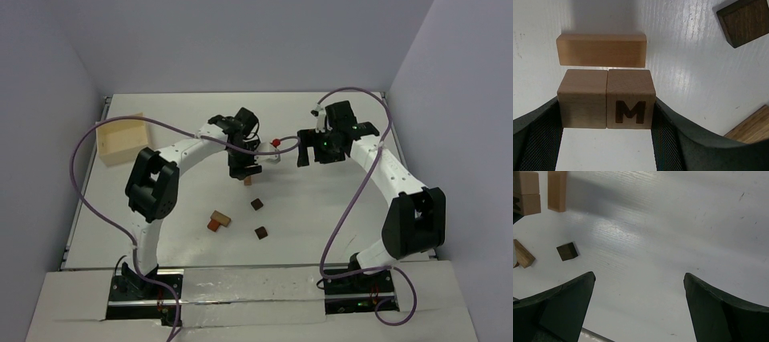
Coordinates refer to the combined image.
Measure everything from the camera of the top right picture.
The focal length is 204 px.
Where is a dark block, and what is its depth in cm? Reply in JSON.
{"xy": [745, 19], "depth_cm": 14.7}
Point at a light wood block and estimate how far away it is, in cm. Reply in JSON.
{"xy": [757, 125], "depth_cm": 19.9}
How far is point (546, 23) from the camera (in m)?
0.176
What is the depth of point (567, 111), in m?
0.128
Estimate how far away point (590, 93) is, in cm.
12.1
